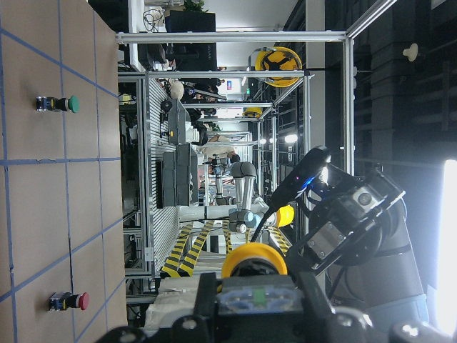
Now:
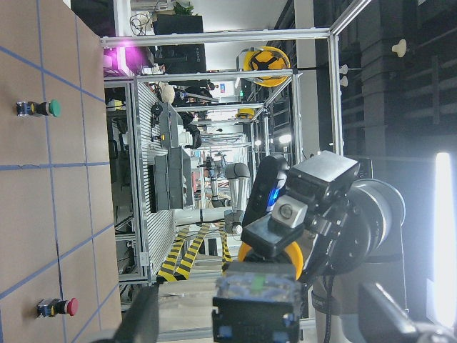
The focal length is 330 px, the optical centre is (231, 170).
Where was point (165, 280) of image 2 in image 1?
[168, 276]
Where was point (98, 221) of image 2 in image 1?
[108, 215]
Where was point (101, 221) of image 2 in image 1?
[111, 216]
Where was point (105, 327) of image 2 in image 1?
[111, 321]
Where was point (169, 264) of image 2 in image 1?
[173, 260]
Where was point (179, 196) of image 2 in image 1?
[186, 193]
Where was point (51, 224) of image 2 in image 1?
[65, 218]
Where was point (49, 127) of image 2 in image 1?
[66, 122]
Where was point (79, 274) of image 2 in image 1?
[89, 268]
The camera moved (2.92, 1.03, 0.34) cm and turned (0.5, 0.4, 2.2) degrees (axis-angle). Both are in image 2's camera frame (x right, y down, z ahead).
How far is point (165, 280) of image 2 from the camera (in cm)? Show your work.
In image 1: (168, 276)
Lens distortion: small
Without the rotation = (168, 276) rotated by (-0.5, -0.4, -2.2) degrees = (170, 282)
Disparity in x = 170 - 165 = 5 px, too small to triangulate
Estimated depth: about 195.3 cm
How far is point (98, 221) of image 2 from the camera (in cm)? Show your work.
In image 1: (108, 215)
Lens distortion: small
Without the rotation = (108, 215) rotated by (-0.5, -0.4, -2.2) degrees = (107, 223)
Disparity in x = 107 - 98 = 9 px, too small to triangulate
Estimated depth: about 115.2 cm
